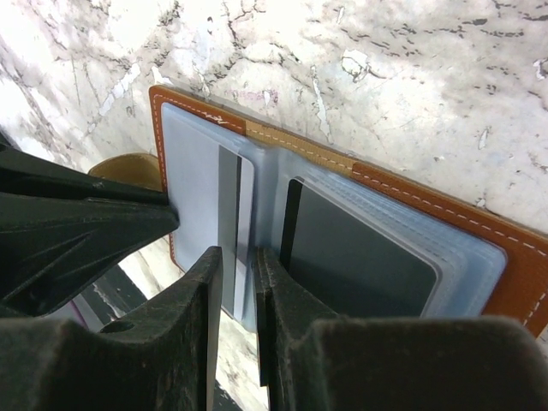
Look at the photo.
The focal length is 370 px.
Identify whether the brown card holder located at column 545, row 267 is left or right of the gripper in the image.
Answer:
Going by the photo, right.
